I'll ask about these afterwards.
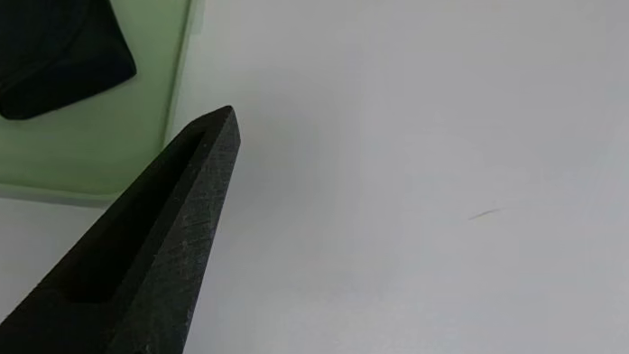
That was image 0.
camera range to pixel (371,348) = 352 millimetres
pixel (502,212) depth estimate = 376 millimetres
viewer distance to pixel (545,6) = 410 millimetres
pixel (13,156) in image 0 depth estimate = 352 millimetres
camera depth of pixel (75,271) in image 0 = 83 millimetres
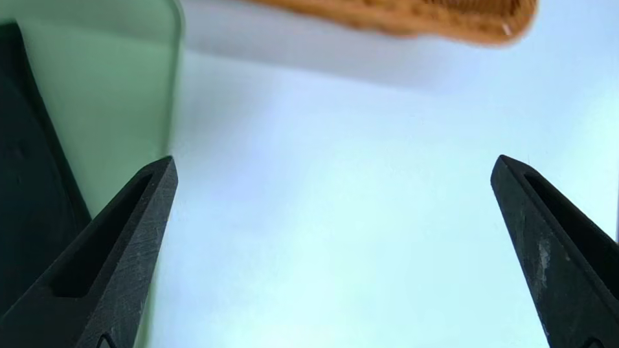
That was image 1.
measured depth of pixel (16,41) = 244 millimetres
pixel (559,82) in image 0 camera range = 400 millimetres
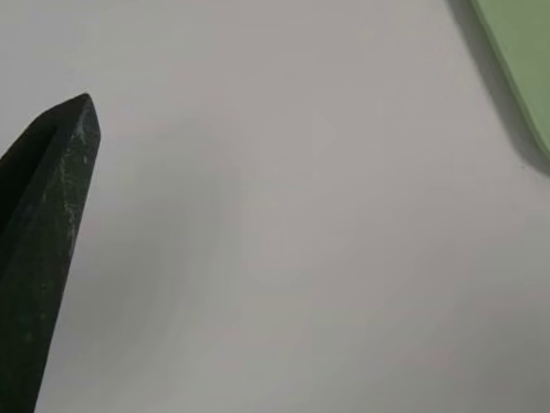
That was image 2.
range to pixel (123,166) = 313 millimetres
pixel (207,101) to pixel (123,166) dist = 46 millimetres
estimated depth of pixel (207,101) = 313 millimetres
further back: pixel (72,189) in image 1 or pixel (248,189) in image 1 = Pixel (248,189) in image 1
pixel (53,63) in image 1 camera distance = 260 millimetres
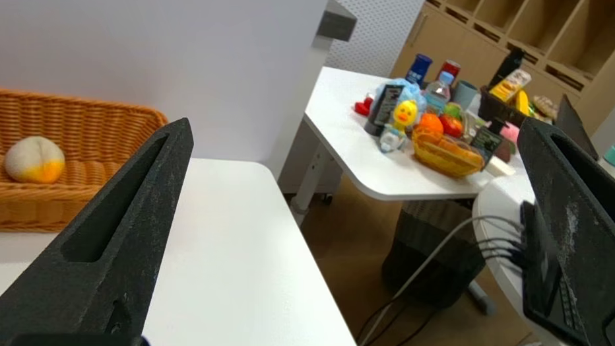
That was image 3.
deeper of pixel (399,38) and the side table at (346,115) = Pixel (399,38)
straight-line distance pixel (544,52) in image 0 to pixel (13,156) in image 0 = 344 millimetres
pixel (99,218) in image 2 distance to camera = 312 millimetres
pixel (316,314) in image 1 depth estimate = 302 millimetres
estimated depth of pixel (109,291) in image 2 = 308 millimetres
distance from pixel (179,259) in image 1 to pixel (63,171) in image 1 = 89 millimetres
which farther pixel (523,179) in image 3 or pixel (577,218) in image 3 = Pixel (523,179) in image 3
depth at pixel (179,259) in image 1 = 276 millimetres
